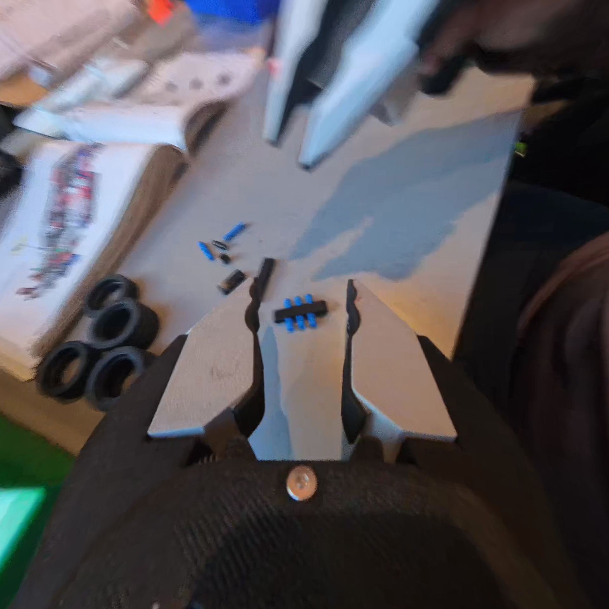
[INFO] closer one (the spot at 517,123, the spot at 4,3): the spot at 517,123
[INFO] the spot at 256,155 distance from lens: 282 mm
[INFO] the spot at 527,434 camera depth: 181 mm
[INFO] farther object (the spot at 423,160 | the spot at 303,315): the spot at 423,160
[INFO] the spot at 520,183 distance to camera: 297 mm
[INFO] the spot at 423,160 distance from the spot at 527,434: 230 mm
